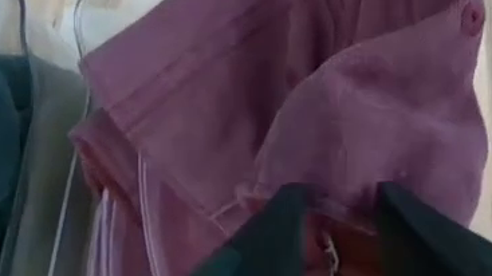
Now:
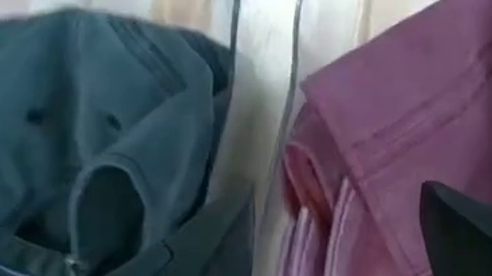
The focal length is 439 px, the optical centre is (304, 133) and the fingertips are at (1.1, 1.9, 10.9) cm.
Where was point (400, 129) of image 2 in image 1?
[150, 89]
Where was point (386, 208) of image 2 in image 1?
[154, 155]
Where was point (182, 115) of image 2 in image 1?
out of view
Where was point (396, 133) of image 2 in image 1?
[147, 93]
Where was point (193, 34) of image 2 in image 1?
[16, 59]
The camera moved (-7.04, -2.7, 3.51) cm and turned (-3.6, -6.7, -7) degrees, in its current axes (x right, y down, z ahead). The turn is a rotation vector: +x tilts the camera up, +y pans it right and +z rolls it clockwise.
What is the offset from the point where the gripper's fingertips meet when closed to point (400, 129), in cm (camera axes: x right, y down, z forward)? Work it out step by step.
In image 1: (150, 89)
Lens distortion: small
Corrected for the turn = (150, 89) rotated by (3.6, 6.7, 7) degrees = (212, 48)
Parallax in x = 212 - 400 = -188 px
Pixels from centre = 212 - 304 = -92 px
Depth = (focal length * move right - pixels from centre * move ahead) / parallax = (439 * (-7.04) - (-92) * 3.51) / (-188) = (-3090.56 - (-322.92)) / (-188) = -2767.64 / (-188) = 14.7 cm
Right of the camera = (x - centre x) * depth / focal length = (400 - 304) * 14.7 / 439 = 3.2 cm
Down from the camera = (y - centre y) * depth / focal length = (129 - 133) * 14.7 / 439 = -0.1 cm
From the fingertips = (right, down, depth) - fingertips = (3.2, -0.1, 14.7) - (1.1, 1.9, 10.9) = (2.1, -2.0, 3.8) cm
Between the fingers? no
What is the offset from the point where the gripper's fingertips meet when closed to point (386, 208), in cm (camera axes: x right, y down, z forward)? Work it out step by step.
In image 1: (154, 155)
Lens distortion: small
Corrected for the turn = (154, 155) rotated by (3.6, 6.7, 7) degrees = (209, 112)
Parallax in x = 209 - 386 = -177 px
Pixels from centre = 209 - 304 = -95 px
Depth = (focal length * move right - pixels from centre * move ahead) / parallax = (439 * (-7.04) - (-95) * 3.51) / (-177) = (-3090.56 - (-333.45)) / (-177) = -2757.11 / (-177) = 15.6 cm
Right of the camera = (x - centre x) * depth / focal length = (386 - 304) * 15.6 / 439 = 2.9 cm
Down from the camera = (y - centre y) * depth / focal length = (208 - 133) * 15.6 / 439 = 2.7 cm
From the fingertips = (right, down, depth) - fingertips = (2.9, 2.7, 15.6) - (1.1, 1.9, 10.9) = (1.8, 0.8, 4.7) cm
Between the fingers? no
